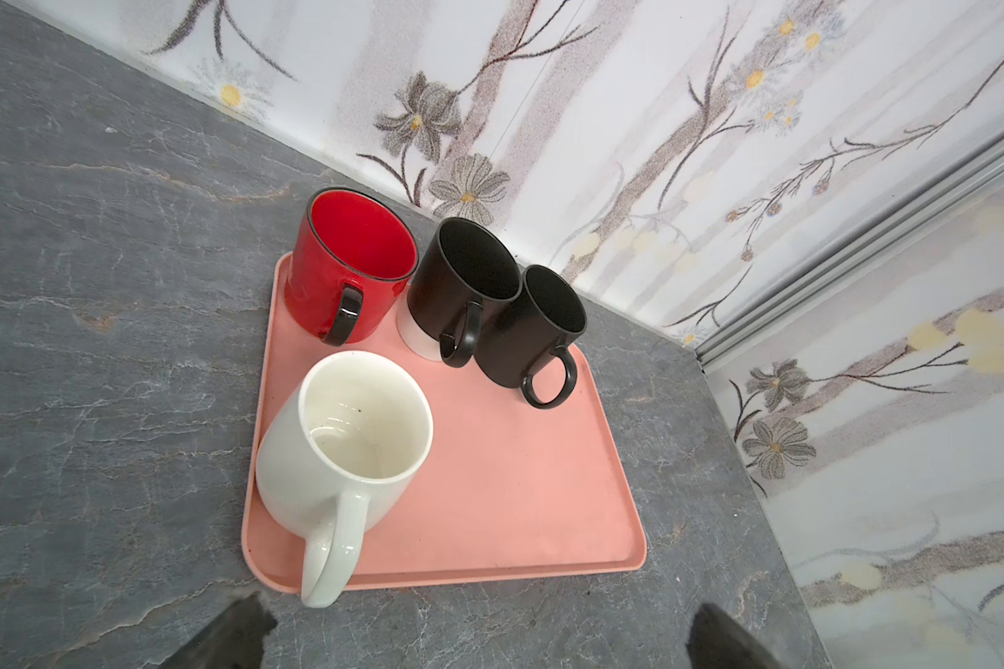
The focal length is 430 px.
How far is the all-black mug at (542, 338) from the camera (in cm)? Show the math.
True size ≈ 11.4 cm
Edges: (507, 386), (576, 294)
Apparent size = √((576 − 507)² + (386 − 294)²) = 115 px
Distance = focal length × true size / apparent size = 430 × 11.4 / 115 = 42.6 cm
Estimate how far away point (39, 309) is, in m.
0.259
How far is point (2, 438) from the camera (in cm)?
22.2
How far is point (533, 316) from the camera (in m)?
0.392
